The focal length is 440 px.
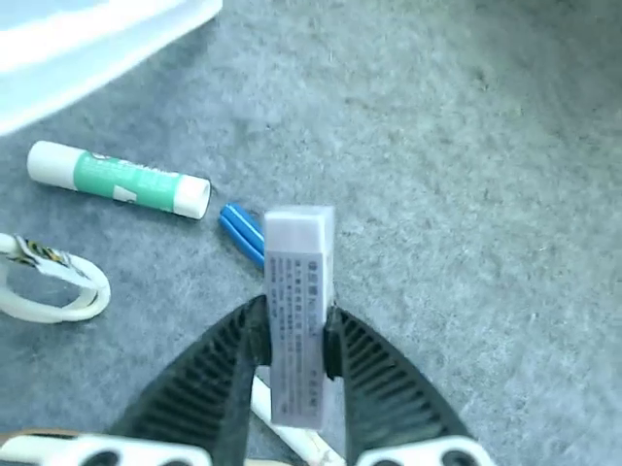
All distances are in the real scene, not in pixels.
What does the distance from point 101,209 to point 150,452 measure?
17.1 cm

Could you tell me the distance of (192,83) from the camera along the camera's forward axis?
235mm

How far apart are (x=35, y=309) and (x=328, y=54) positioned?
19.3 centimetres

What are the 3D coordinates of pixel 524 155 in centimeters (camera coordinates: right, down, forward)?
(11.6, -4.5, 25.3)

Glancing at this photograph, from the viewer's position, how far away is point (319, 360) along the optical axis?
0.398ft

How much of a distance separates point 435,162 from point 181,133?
0.455ft

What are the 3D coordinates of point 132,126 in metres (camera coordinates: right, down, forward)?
(-0.097, -0.055, 0.226)

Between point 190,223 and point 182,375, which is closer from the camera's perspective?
point 182,375

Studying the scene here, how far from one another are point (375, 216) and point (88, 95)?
161 mm

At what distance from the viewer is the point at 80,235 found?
0.211 meters

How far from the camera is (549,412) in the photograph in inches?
8.75

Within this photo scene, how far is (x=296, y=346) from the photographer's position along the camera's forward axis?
121 mm

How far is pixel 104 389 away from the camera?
0.199 metres

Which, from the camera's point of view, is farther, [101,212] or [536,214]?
[536,214]

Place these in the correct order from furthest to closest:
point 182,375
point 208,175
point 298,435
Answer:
point 208,175 > point 298,435 > point 182,375

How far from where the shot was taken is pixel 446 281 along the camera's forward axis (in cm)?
23.2

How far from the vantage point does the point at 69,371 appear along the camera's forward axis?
0.198 m
